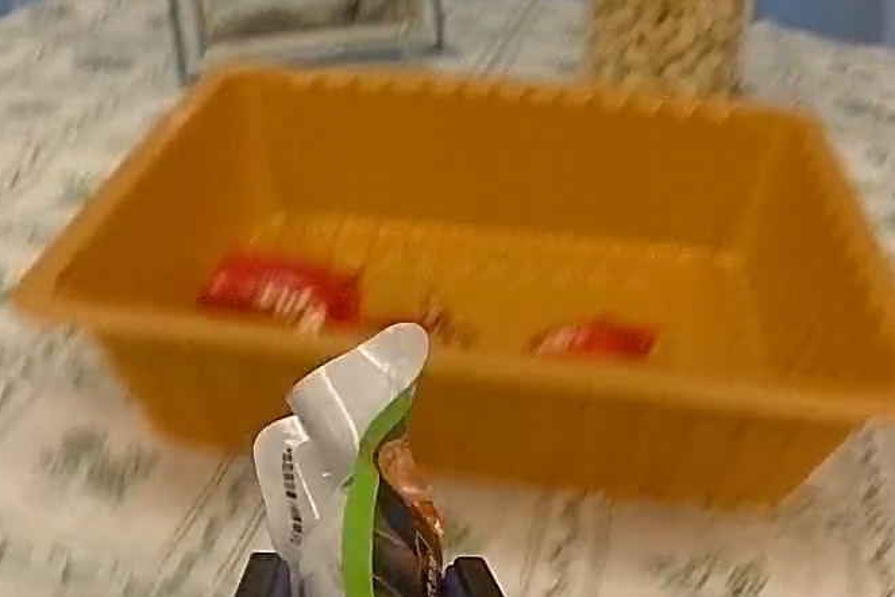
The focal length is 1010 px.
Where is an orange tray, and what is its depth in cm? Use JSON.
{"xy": [537, 205], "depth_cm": 43.1}
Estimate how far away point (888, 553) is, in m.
0.28
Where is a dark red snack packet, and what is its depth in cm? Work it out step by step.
Pixel: (267, 285)
Edges: (212, 272), (358, 309)
Span in the image = √((358 - 212)² + (309 - 272)²) = 151 px
Real span ≈ 5.3 cm
Distance = focal length × real span / span in the image = 1010 × 5.3 / 151 = 35.5 cm
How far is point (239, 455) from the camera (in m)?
0.32
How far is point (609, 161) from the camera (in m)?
0.42
